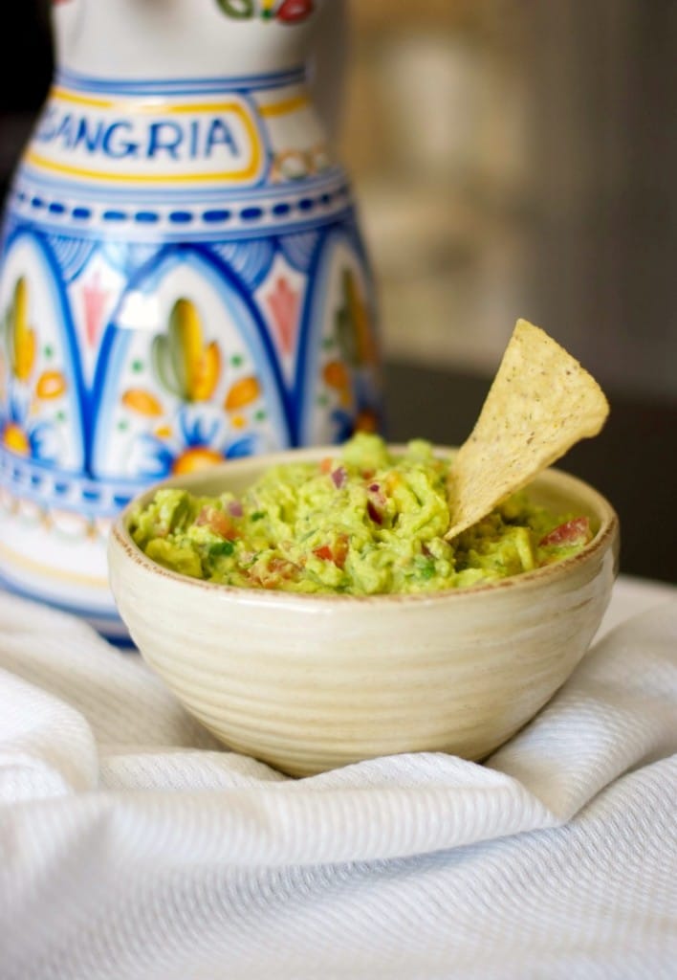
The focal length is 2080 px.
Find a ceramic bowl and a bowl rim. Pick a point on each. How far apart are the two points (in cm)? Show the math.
Ceramic bowl: pixel (367, 644), depth ≈ 54.3 cm
Bowl rim: pixel (370, 600), depth ≈ 54.1 cm
Difference across the image ≈ 1.2 cm
Depth difference = 54.3 - 54.1 = 0.2 cm
Total distance = √(difference across the image² + depth difference²) = √(1.2² + 0.2²) = 1.2 cm
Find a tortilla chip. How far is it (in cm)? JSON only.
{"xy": [523, 423], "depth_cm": 59.0}
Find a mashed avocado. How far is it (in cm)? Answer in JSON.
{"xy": [349, 527], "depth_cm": 57.3}
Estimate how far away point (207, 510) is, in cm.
60.6
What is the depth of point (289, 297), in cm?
70.0
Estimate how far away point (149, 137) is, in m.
0.690
